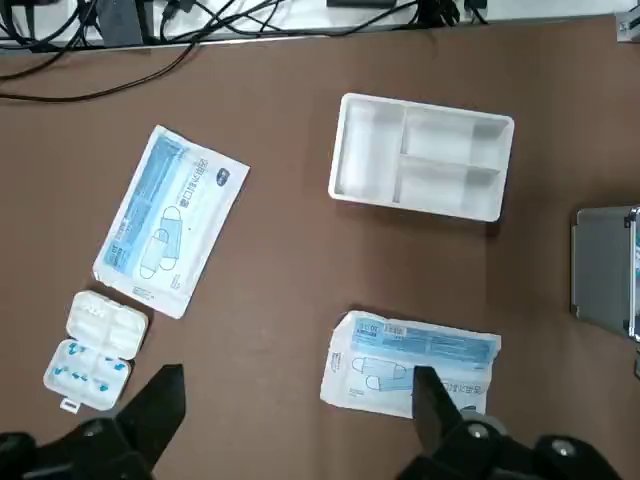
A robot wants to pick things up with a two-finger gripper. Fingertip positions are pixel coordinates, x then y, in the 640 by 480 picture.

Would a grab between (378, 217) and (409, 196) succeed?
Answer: Yes

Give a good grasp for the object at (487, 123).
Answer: [[415, 168], [418, 147]]

